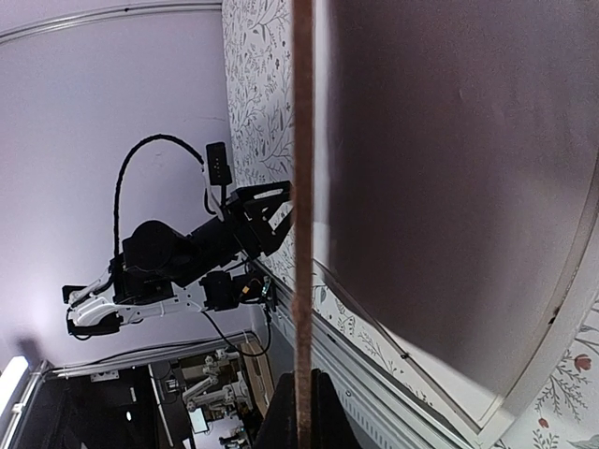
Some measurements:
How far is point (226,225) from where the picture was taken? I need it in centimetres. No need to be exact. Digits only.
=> 38
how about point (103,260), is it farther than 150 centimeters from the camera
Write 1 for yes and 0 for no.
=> 0
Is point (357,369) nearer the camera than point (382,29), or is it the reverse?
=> point (382,29)
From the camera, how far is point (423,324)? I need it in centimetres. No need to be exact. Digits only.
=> 25
